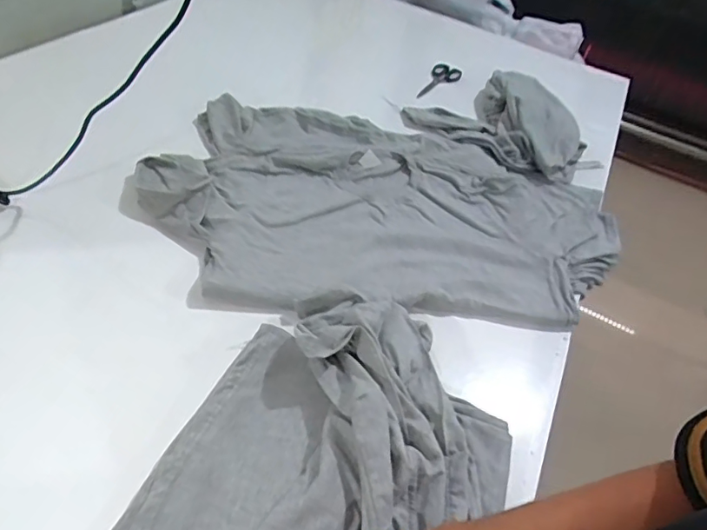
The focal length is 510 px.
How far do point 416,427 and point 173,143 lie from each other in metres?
0.74

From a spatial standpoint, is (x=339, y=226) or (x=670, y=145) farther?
(x=670, y=145)

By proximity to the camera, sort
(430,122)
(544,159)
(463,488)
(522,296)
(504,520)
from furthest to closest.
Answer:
(430,122) → (544,159) → (522,296) → (463,488) → (504,520)

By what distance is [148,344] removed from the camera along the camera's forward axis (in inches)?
25.61

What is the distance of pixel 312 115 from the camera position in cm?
107.1

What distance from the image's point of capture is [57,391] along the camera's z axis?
60.6cm

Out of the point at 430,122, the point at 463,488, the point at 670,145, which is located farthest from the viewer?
the point at 670,145

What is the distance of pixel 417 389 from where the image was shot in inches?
23.93

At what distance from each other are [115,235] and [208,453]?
40.1 cm

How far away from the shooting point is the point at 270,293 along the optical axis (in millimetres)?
727

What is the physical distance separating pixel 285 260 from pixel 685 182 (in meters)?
2.13

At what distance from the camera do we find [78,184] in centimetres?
84.5

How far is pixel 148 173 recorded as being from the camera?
0.87 metres

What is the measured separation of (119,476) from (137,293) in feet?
0.79

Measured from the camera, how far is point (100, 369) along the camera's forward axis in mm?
625

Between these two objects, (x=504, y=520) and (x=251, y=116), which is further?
(x=251, y=116)

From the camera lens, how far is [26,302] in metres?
0.66

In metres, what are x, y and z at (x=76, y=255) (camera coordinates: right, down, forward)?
(-0.405, -0.015, 0.749)

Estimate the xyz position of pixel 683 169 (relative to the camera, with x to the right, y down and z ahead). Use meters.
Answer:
(1.395, -0.401, 2.160)

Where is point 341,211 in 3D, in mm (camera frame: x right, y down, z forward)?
(-20, -91, 871)

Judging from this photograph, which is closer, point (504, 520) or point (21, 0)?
point (504, 520)

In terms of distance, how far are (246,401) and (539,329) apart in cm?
43.8

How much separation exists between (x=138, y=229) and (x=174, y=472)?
41.1cm
